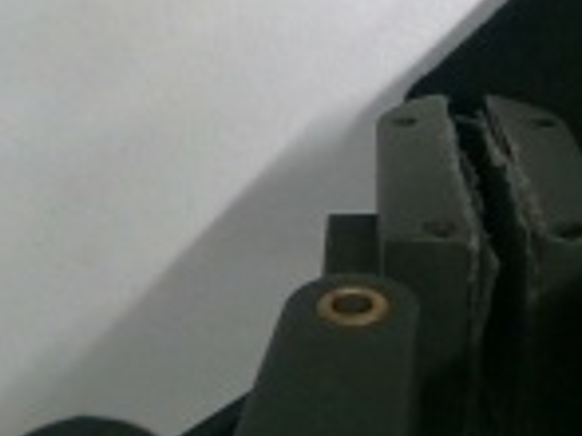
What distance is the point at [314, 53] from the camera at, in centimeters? 12.1
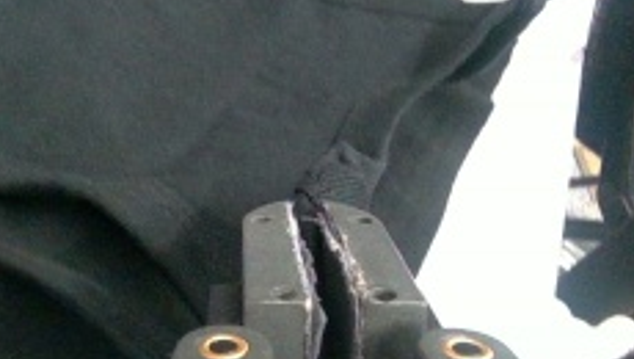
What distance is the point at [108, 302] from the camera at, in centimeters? 13.9
